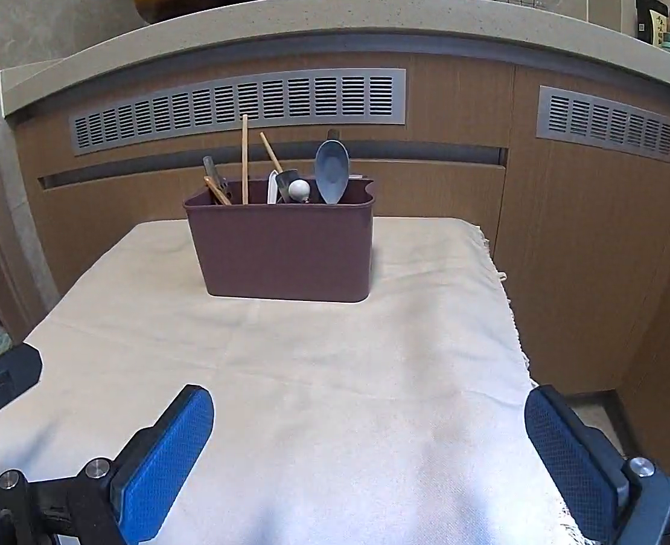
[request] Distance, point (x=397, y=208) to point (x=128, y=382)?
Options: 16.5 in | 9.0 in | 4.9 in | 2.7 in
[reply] 16.5 in
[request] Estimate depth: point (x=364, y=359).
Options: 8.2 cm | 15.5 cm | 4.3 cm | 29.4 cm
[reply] 29.4 cm
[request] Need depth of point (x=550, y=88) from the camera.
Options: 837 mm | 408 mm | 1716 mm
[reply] 408 mm
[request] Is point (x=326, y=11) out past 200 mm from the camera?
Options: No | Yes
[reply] Yes
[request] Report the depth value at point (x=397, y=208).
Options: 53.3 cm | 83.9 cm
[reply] 53.3 cm
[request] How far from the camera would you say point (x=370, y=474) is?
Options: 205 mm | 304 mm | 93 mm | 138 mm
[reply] 205 mm
